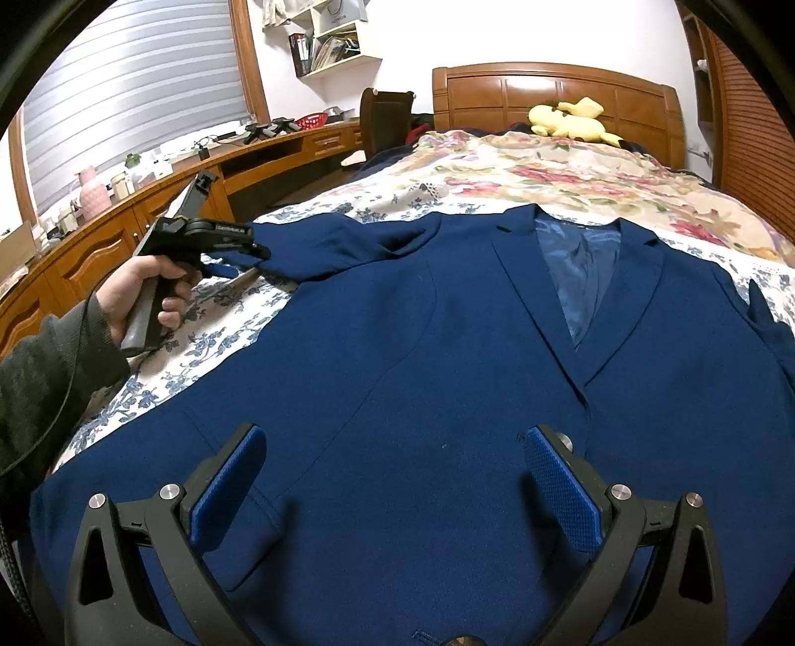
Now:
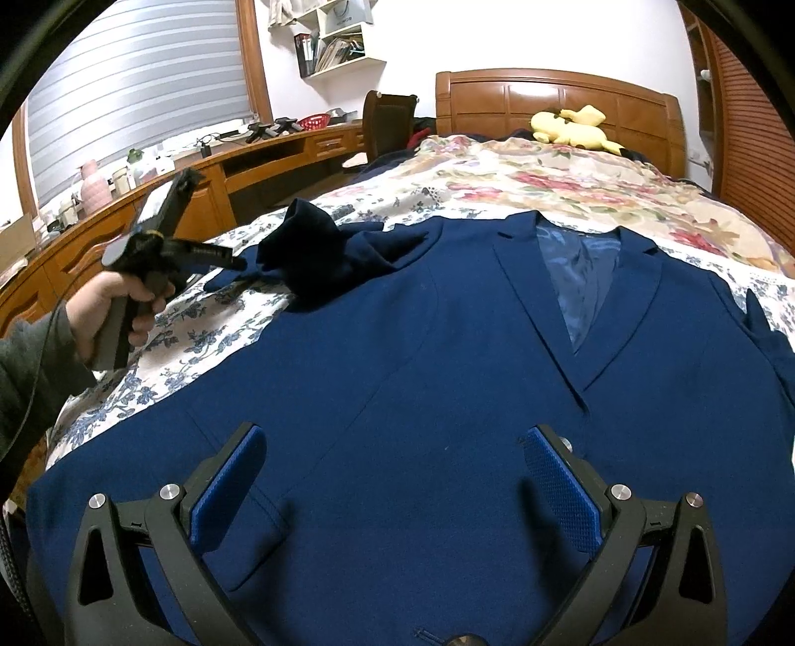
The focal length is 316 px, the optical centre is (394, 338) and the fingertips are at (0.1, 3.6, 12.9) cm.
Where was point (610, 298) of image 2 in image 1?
[611, 292]
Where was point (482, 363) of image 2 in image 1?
[484, 359]
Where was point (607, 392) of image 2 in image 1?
[609, 388]
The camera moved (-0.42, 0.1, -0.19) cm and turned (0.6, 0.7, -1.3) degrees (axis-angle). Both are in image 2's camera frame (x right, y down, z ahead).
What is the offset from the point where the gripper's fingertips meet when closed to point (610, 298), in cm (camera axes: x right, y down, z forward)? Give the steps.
In image 1: (611, 292)
Lens distortion: too large to triangulate
Depth by eye ≈ 22.6 cm
Right of the camera ≈ 18.9 cm
Down from the camera ≈ -3.5 cm
Offset = (right, down, depth) − fingertips = (18.9, -3.5, 22.6) − (0.1, 3.6, 12.9) = (18.8, -7.1, 9.7) cm
Would the fingertips close on that exact spot? no
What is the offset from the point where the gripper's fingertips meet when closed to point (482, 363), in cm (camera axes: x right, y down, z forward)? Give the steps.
In image 1: (484, 359)
Lens distortion: small
With the camera's turn undone = (484, 359) rotated by (-0.6, -0.7, 1.3) degrees = (479, 364)
Parallax in x = 479 − 482 = -3 px, too small to triangulate
Depth by eye ≈ 19.1 cm
Right of the camera ≈ 5.5 cm
Down from the camera ≈ 1.5 cm
Offset = (right, down, depth) − fingertips = (5.5, 1.5, 19.1) − (0.1, 3.6, 12.9) = (5.4, -2.1, 6.2) cm
Would the fingertips close on that exact spot? no
